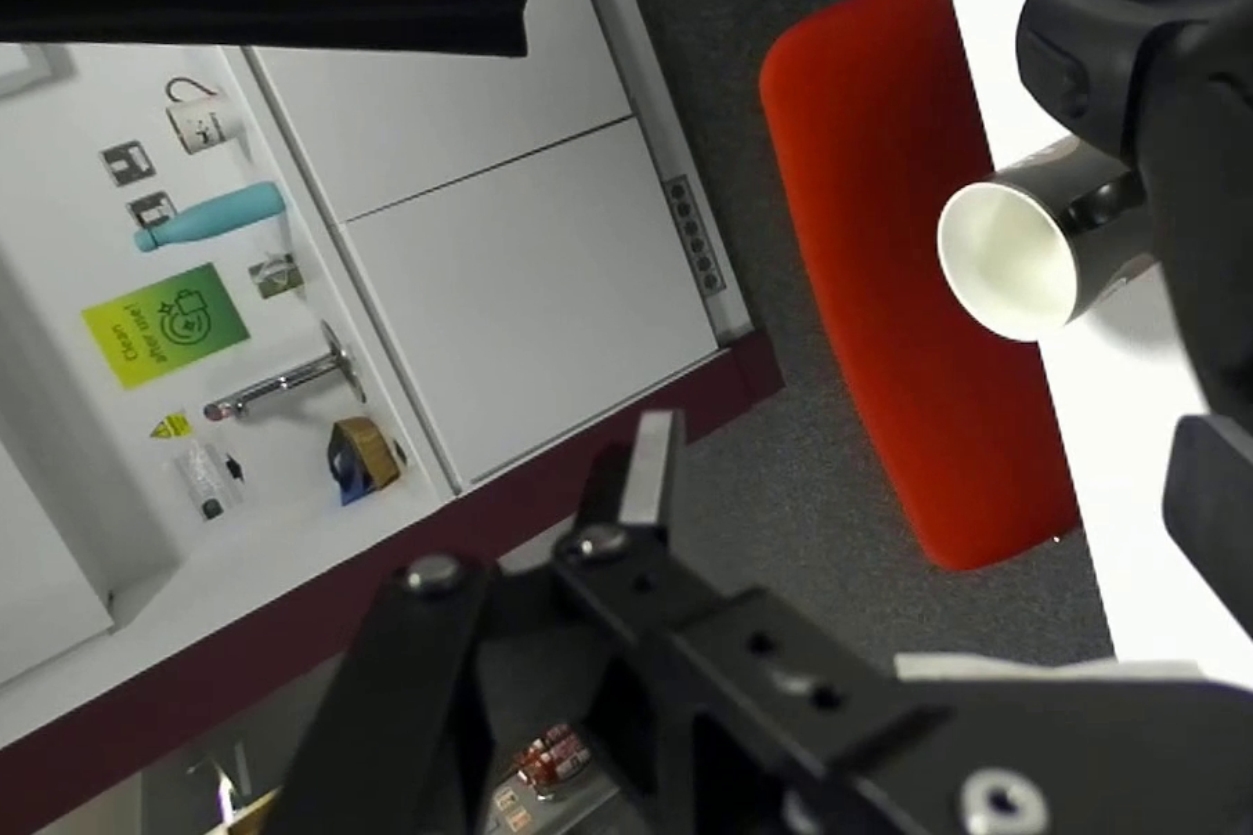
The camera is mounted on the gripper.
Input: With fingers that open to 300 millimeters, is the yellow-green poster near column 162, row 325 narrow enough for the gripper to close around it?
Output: Yes
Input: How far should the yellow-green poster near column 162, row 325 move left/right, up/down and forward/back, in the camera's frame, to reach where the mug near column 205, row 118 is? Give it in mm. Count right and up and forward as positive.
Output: 211, 419, -203
